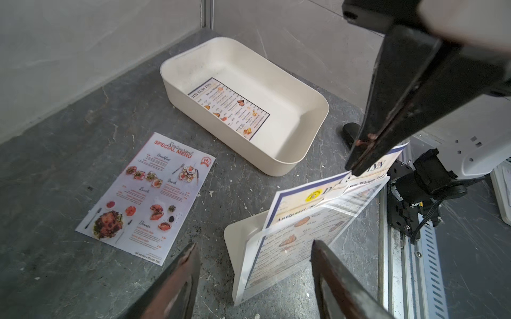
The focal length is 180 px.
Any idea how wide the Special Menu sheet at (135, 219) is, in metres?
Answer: 0.142 metres.
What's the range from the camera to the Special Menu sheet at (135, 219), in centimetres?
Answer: 29.5 centimetres.
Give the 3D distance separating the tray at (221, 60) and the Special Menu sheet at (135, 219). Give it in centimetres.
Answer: 44.9 centimetres.
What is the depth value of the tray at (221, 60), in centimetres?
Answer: 54.0 centimetres.
